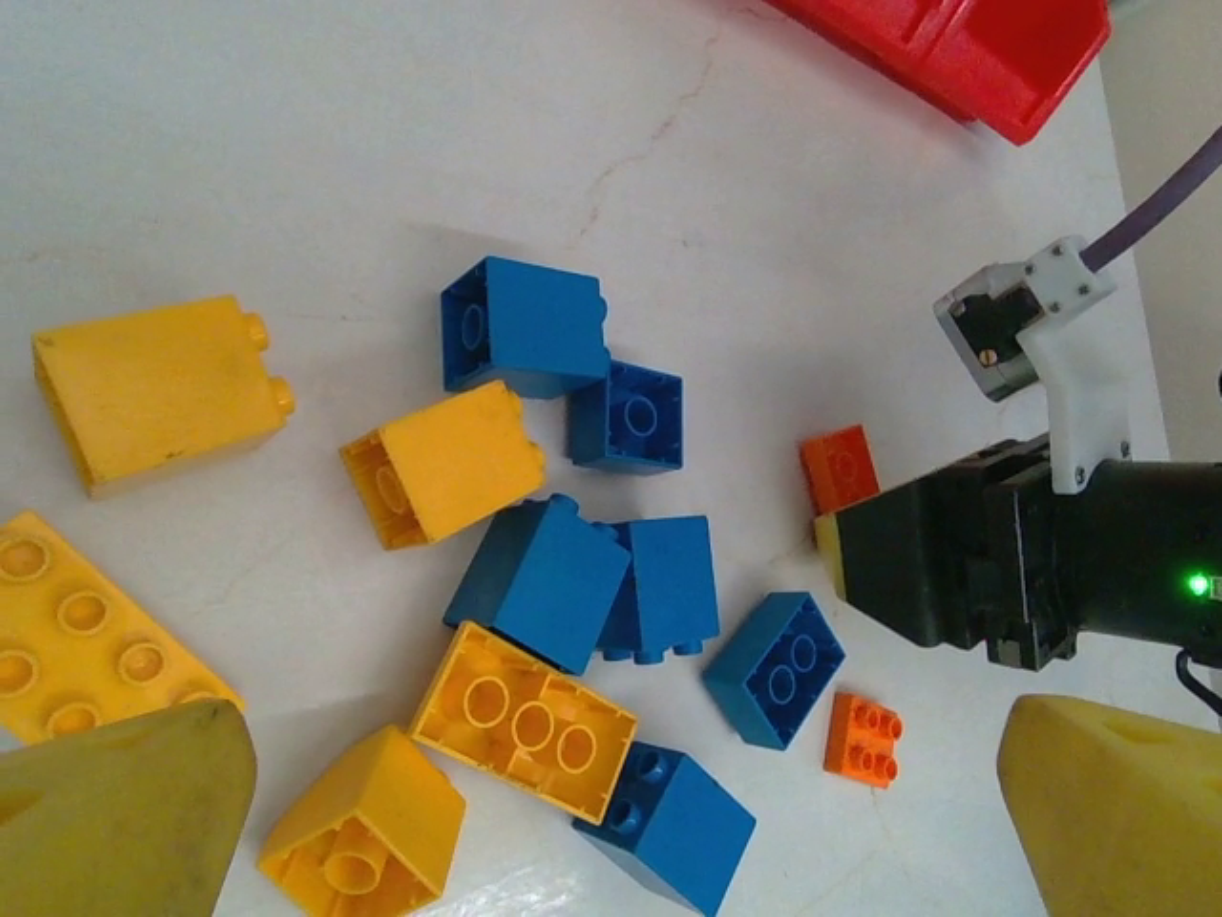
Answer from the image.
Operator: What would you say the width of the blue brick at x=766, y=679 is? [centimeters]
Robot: 3.7
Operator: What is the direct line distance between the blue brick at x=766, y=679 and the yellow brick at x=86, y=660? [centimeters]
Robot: 19.8
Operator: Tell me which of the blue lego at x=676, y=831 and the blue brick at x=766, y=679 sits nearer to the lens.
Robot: blue lego
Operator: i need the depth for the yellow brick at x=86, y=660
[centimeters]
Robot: 15.7
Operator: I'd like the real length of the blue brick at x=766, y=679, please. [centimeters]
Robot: 5.2
